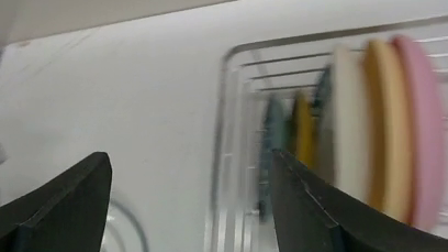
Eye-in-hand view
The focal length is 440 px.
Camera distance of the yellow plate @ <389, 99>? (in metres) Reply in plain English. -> I'd estimate 0.333 m.
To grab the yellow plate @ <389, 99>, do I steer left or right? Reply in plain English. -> Right, no doubt.
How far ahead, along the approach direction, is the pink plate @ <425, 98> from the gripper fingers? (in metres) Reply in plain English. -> Close to 0.130 m.
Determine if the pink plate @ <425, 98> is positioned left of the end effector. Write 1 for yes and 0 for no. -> 0
